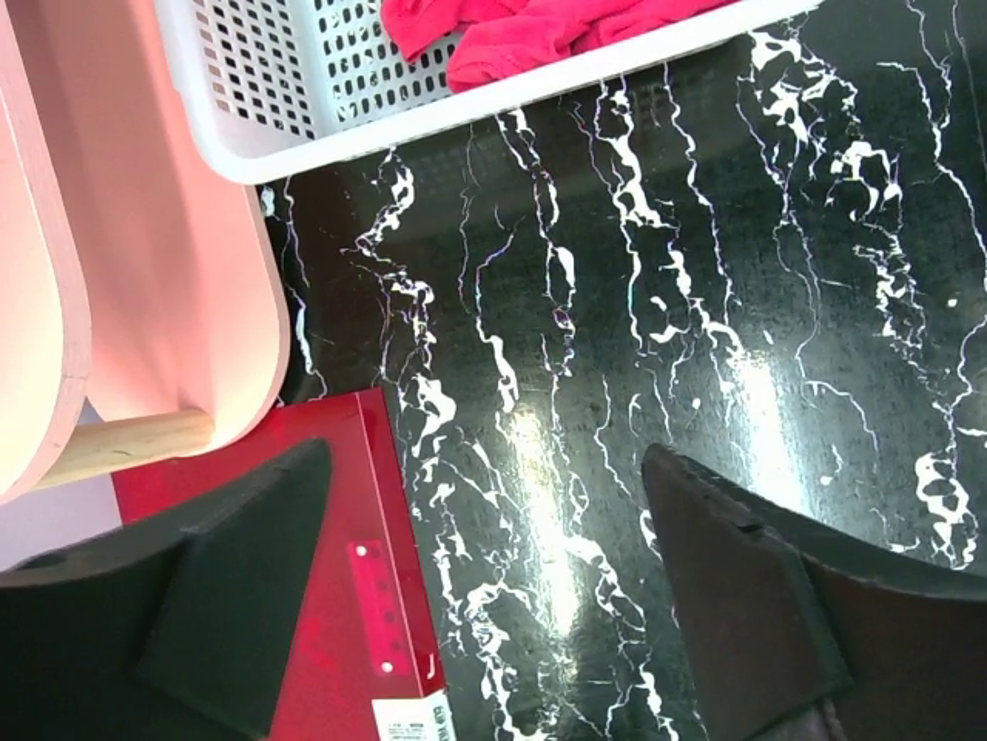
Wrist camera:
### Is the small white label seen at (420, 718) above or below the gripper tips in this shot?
The small white label seen at (420, 718) appears below the gripper tips in the shot.

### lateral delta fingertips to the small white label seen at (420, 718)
Close to 52 mm to the left.

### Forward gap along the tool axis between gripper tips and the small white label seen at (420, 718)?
8 mm along the approach axis.

